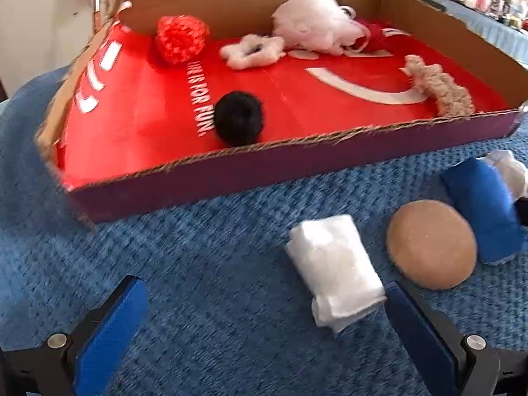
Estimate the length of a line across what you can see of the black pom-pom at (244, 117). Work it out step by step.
True size: about 3.0 cm
Endpoints: (214, 121), (262, 115)
Size in the image = sqrt((262 - 214)^2 + (121 - 115)^2) = 48 px
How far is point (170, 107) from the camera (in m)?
0.214
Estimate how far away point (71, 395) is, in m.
0.043
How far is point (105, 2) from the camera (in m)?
0.214
